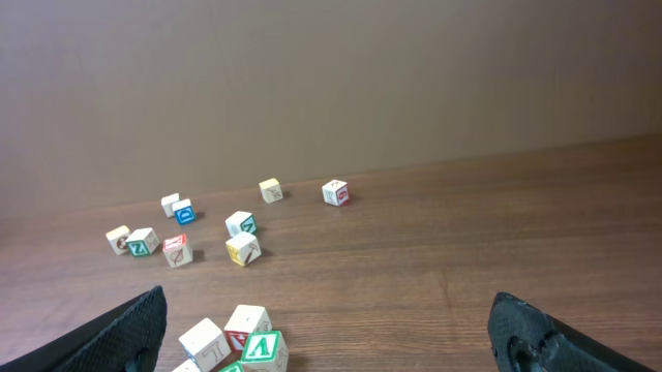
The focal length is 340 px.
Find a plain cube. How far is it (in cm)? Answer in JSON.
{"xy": [116, 236], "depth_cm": 51.6}
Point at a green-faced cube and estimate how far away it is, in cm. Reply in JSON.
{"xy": [265, 354], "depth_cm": 27.1}
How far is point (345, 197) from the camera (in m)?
0.536
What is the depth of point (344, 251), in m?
0.421
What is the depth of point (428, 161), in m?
0.613
